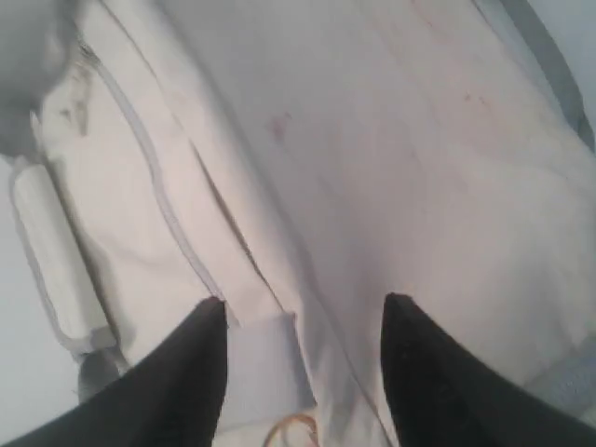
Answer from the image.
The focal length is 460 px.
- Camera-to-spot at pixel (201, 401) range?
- 3.6 inches
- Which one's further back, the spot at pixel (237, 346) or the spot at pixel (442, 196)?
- the spot at pixel (442, 196)
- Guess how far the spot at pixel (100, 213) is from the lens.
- 11.0 inches
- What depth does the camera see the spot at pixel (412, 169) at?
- 11.0 inches
